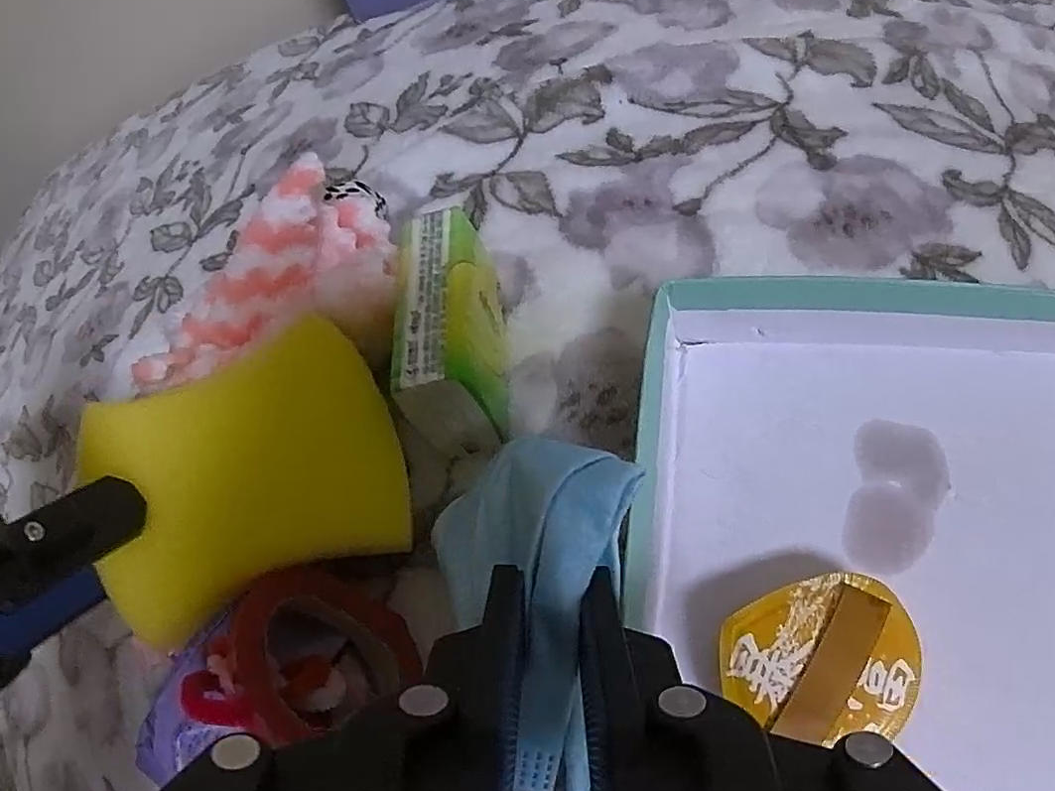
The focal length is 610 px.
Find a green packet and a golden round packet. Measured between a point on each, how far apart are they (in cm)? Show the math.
Green packet: pixel (446, 374), depth ~ 15.2 cm
Golden round packet: pixel (766, 643), depth ~ 12.9 cm
Gap across the image ~ 9.9 cm
Depth gap = 15.2 - 12.9 = 2.3 cm
Straight-line distance = sqrt(gap across the image**2 + depth gap**2) = sqrt(9.9**2 + 2.3**2) = 10.2 cm
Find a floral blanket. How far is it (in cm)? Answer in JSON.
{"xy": [639, 123], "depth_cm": 23.7}
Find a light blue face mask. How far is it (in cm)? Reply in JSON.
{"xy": [545, 509], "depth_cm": 10.9}
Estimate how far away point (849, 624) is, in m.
0.124
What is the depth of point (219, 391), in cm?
15.3
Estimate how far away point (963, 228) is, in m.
0.176
